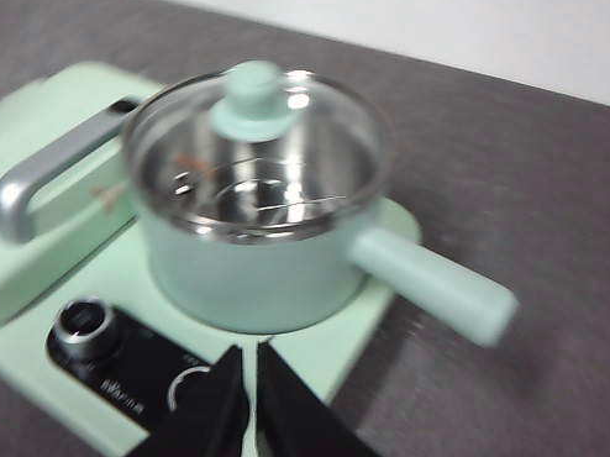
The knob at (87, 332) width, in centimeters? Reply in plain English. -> The width across the knob at (87, 332) works out to 3.4 centimeters.
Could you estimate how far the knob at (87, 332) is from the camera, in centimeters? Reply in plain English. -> Along the camera's viewing axis, the knob at (87, 332) is 31.3 centimeters out.
